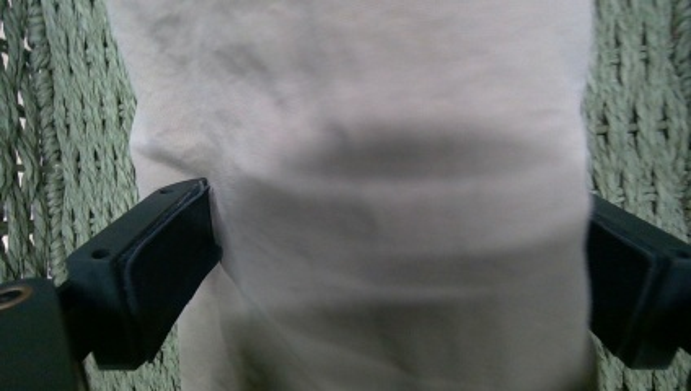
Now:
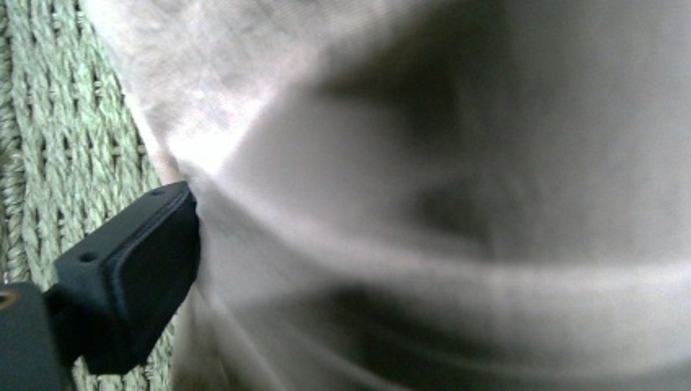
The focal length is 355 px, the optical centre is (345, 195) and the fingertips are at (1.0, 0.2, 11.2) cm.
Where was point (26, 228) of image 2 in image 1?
[65, 225]
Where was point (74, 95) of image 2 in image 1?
[102, 116]
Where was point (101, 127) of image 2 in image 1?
[124, 143]
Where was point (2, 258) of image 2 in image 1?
[46, 249]
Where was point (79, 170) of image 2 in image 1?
[106, 178]
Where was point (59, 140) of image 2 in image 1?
[90, 153]
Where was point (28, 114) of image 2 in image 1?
[66, 132]
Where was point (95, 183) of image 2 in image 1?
[119, 188]
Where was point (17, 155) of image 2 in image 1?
[57, 165]
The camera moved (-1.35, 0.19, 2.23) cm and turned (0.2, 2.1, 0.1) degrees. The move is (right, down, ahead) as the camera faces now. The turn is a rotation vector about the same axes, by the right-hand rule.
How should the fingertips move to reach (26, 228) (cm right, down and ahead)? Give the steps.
In image 1: (65, 225)
Lens distortion: small
With the camera's turn undone = (65, 225) rotated by (-0.2, -2.1, -0.1) degrees = (43, 228)
Parallax in x = 43 - 26 = 17 px
Pixels from centre = 43 - 345 = -302 px
Depth = (focal length × move right - pixels from centre × move ahead) / parallax = (355 × (-1.35) - (-302) × 2.23) / 17 = (-479.25 - (-673.46)) / 17 = 194.21 / 17 = 11.4 cm
Right of the camera ≈ -10.4 cm
Down from the camera ≈ 1.1 cm
Offset = (right, down, depth) - fingertips = (-10.4, 1.1, 11.4) - (1.0, 0.2, 11.2) = (-11.4, 0.9, 0.2) cm
Between the fingers? no
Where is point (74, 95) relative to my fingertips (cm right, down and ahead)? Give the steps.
In image 1: (102, 116)
Lens distortion: small
With the camera's turn undone = (102, 116) rotated by (-0.2, -2.1, -0.1) degrees = (82, 116)
Parallax in y = 116 - 95 = 21 px
Pixels from centre = 116 - 195 = -79 px
Depth = (focal length × move down - pixels from centre × move ahead) / parallax = (355 × 0.19 - (-79) × 2.23) / 21 = (67.45 - (-176.17)) / 21 = 243.62 / 21 = 11.6 cm
Right of the camera = (x - centre x) × depth / focal length = (74 - 345) × 11.6 / 355 = -8.9 cm
Down from the camera = (y - centre y) × depth / focal length = (95 - 195) × 11.6 / 355 = -3.3 cm
Offset = (right, down, depth) - fingertips = (-8.9, -3.3, 11.6) - (1.0, 0.2, 11.2) = (-9.9, -3.5, 0.4) cm
Between the fingers? no
